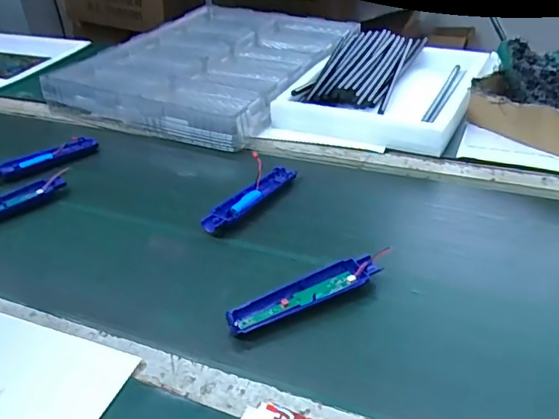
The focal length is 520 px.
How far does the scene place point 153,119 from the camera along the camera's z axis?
889mm

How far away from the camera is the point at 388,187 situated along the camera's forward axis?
73.7 centimetres

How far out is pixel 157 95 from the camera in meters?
0.917

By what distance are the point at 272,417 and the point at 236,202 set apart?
331mm

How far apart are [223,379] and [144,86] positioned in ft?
2.129

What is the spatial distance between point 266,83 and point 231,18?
458mm

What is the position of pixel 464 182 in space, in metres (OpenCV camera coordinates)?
(0.257, -0.038, 0.720)

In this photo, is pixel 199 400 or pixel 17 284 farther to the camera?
pixel 17 284

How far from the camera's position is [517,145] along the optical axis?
77.8 centimetres

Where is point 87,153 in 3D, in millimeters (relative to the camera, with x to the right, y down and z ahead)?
(-318, -93, 863)

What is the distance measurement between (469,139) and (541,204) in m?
0.181

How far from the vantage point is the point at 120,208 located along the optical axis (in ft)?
2.400

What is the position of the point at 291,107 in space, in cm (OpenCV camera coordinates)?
(2.0, -17.4, 87.7)

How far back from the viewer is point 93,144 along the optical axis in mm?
861

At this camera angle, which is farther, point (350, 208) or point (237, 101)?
point (237, 101)

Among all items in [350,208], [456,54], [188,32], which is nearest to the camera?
[350,208]

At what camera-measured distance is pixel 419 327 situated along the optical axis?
0.559m

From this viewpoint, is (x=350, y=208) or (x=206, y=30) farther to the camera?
(x=206, y=30)

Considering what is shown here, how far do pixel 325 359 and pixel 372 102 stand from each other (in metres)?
0.491

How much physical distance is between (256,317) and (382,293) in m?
0.140

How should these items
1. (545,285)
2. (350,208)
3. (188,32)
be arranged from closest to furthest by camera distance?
(545,285)
(350,208)
(188,32)

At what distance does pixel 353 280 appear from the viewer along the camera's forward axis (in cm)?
55.0

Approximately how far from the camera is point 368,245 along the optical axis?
657 millimetres
